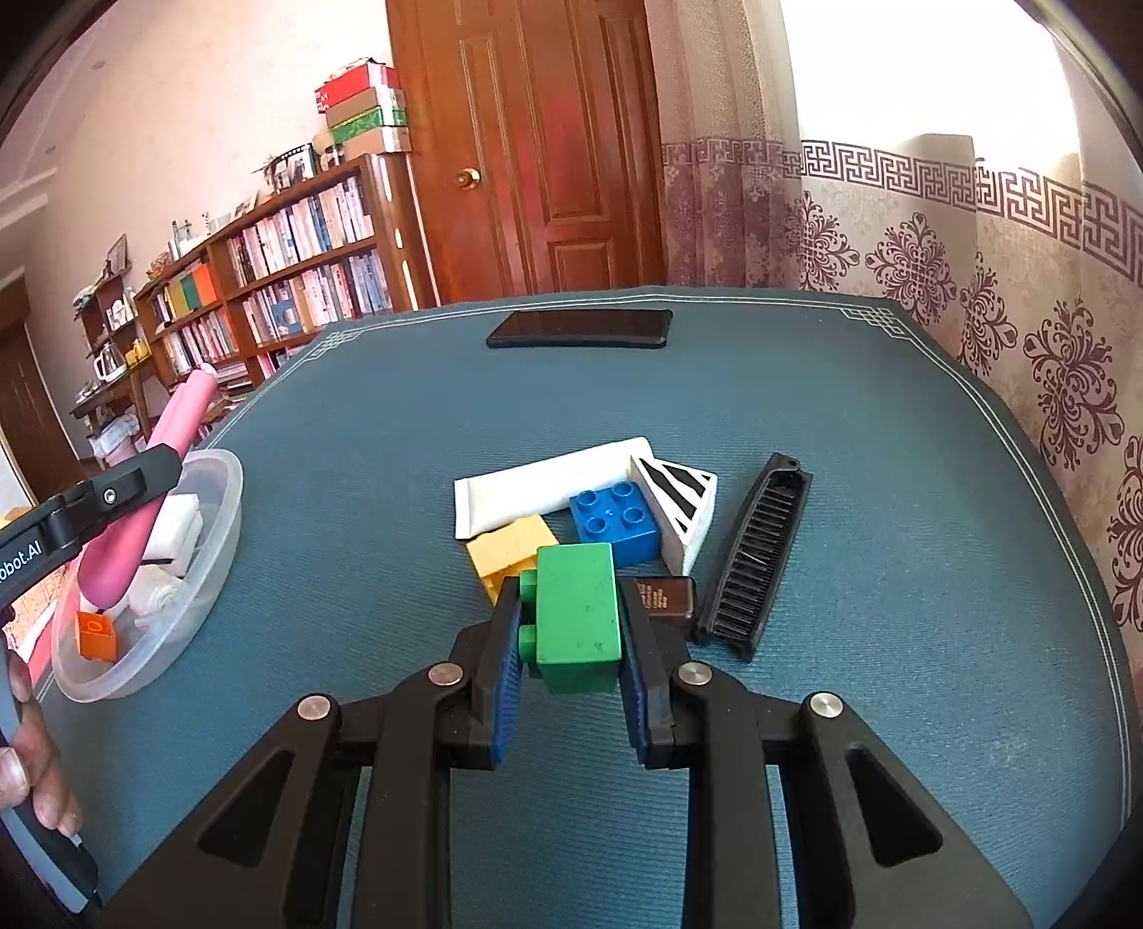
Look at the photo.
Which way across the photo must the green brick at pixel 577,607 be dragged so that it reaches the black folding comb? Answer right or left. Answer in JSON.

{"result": "right"}

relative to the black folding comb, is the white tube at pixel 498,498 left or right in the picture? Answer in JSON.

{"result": "left"}

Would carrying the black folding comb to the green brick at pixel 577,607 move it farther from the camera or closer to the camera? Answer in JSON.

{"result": "closer"}

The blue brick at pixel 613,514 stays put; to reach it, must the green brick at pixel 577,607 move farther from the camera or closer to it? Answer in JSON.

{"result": "farther"}

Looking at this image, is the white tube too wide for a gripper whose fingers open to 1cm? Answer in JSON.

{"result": true}

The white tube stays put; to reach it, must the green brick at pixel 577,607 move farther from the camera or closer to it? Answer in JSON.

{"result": "farther"}

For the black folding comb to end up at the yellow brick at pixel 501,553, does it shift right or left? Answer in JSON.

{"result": "left"}

